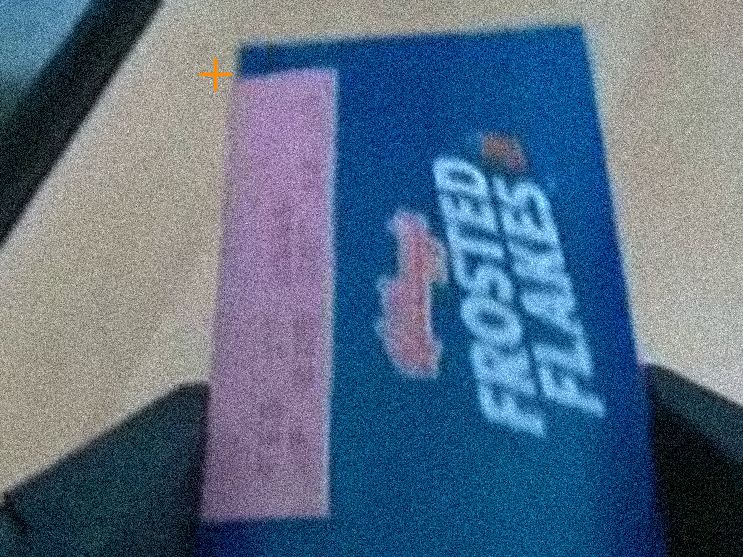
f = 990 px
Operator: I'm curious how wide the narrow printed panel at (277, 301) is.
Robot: roughly 1.1 cm
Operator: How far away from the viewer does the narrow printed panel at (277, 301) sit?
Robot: It's 9.9 cm away.
